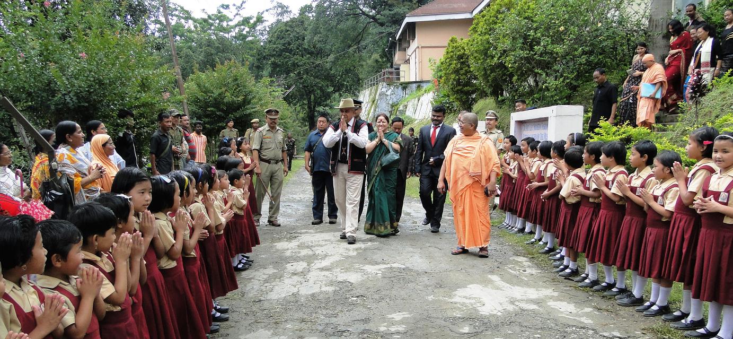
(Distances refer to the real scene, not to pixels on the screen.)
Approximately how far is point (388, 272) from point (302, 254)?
137 cm

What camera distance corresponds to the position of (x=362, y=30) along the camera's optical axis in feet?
137

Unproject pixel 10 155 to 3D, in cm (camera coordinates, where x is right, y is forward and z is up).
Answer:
(-336, 463, 13)

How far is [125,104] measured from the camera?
7.90 meters

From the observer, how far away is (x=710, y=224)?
3420 mm

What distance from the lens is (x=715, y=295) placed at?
3363mm

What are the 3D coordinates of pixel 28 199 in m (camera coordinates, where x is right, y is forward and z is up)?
(-3.23, 4.70, -0.29)

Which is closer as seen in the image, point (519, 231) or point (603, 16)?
point (519, 231)

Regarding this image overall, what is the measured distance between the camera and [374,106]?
118ft

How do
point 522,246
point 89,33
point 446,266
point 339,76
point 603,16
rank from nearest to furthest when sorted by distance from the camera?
point 446,266
point 522,246
point 89,33
point 603,16
point 339,76

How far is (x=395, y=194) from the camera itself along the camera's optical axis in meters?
7.70

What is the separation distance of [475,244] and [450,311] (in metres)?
1.98

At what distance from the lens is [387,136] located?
7789 mm

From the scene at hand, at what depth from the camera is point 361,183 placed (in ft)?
23.8

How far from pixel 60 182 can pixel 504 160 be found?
674 cm

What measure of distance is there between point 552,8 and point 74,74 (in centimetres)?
909

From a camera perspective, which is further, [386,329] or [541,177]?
[541,177]

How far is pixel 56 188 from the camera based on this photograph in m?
4.21

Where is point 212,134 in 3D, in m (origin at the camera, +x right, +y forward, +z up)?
(-5.12, 16.36, 1.17)

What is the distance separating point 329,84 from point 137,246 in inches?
1522

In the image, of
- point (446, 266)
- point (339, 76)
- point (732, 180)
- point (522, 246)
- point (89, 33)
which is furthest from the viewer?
point (339, 76)

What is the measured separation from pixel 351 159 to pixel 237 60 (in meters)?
27.0

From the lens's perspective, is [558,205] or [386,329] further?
[558,205]
